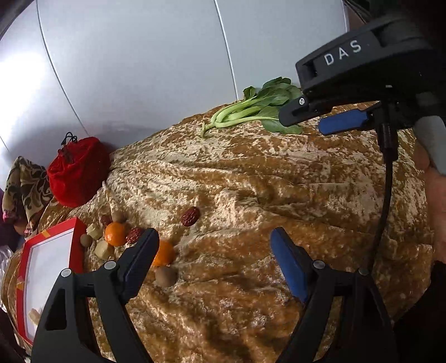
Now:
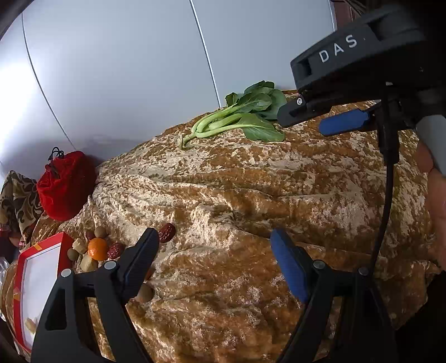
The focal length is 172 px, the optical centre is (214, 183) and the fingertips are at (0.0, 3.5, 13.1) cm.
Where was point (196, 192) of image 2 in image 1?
[221, 177]
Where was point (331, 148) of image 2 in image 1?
[344, 143]
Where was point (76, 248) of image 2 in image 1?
[91, 233]
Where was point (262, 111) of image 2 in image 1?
[279, 105]
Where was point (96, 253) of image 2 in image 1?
[113, 238]
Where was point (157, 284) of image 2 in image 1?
[182, 267]
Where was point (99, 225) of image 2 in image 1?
[116, 210]
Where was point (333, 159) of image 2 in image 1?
[346, 153]
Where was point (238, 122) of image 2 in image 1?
[257, 114]
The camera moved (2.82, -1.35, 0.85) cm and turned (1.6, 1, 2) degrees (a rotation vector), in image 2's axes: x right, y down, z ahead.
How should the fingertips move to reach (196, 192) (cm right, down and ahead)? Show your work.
Match in image 1: (221, 177)
Lens distortion: small
Corrected for the turn = (221, 177) rotated by (-1.6, -1, -2) degrees = (218, 182)
Disparity in x = 218 - 196 = 22 px
Pixels from centre = 218 - 214 = 4 px
Depth = (focal length · move right - pixels from centre · move ahead) / disparity = (172 · 2.82 - 4 · 0.85) / 22 = (485.04 - 3.4) / 22 = 481.64 / 22 = 21.9 cm
Right of the camera = (x - centre x) · depth / focal length = (196 - 214) · 21.9 / 172 = -2.3 cm
Down from the camera = (y - centre y) · depth / focal length = (192 - 183) · 21.9 / 172 = 1.1 cm
Offset = (right, down, depth) - fingertips = (-2.3, 1.1, 21.9) - (0.0, 3.5, 13.1) = (-2.3, -2.4, 8.8) cm
Between the fingers? no
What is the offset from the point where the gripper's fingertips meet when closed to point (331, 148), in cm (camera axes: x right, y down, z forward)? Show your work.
Match in image 1: (344, 143)
Lens distortion: too large to triangulate
Depth by eye ≈ 21.6 cm
Right of the camera ≈ 18.0 cm
Down from the camera ≈ -5.3 cm
Offset = (right, down, depth) - fingertips = (18.0, -5.3, 21.6) - (0.0, 3.5, 13.1) = (18.0, -8.8, 8.5) cm
Between the fingers? no
